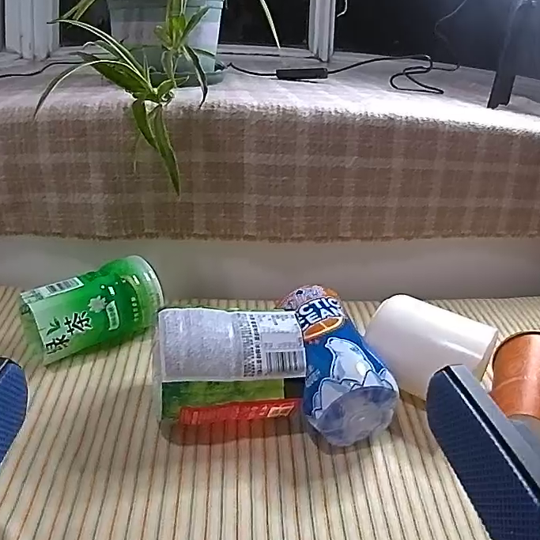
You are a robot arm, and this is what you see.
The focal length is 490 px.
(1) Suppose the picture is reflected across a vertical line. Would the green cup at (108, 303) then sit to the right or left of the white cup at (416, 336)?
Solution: right
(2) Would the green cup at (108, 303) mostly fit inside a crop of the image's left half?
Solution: yes
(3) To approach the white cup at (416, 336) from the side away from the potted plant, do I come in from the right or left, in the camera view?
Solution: right
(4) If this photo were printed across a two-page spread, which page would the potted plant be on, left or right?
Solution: left
